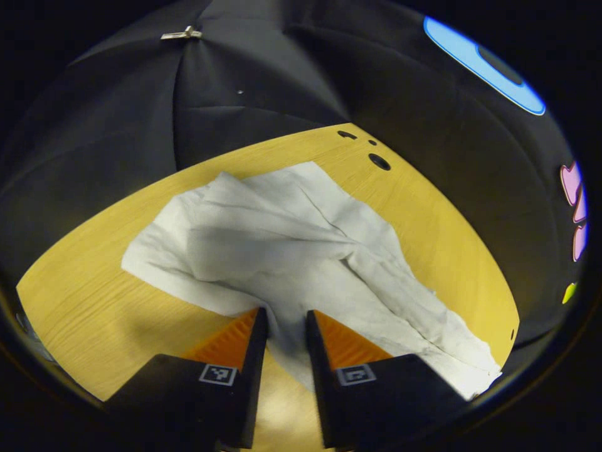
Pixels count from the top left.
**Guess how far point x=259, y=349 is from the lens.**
approx. 90 millimetres

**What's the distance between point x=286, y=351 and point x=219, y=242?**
approx. 103 millimetres

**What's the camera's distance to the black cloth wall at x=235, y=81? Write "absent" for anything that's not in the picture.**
approx. 376 millimetres

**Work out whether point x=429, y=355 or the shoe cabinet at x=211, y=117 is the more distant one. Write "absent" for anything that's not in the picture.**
absent

